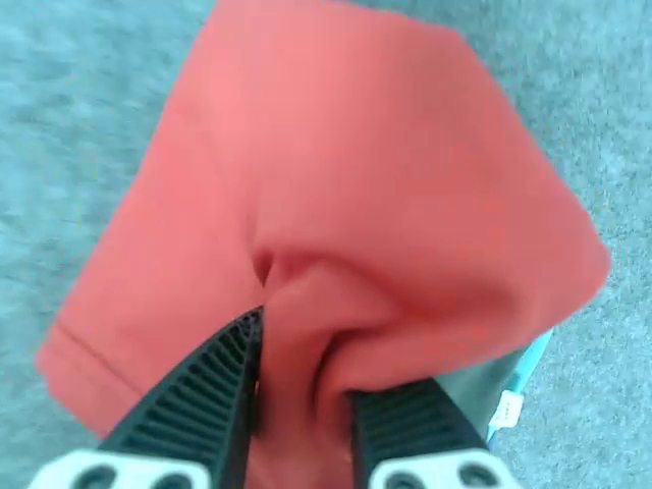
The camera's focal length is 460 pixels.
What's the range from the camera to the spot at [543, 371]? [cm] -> 27.9
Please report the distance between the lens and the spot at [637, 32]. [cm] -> 26.5
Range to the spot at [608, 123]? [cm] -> 26.7
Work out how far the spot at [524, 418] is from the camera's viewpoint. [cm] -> 28.1
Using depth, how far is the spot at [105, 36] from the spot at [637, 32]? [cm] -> 28.6
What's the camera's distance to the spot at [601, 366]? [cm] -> 28.8
